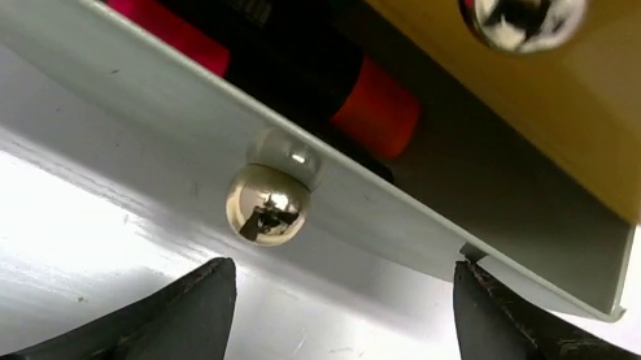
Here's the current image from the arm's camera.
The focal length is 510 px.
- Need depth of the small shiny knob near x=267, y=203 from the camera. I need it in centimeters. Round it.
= 13
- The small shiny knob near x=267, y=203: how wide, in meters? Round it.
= 0.02
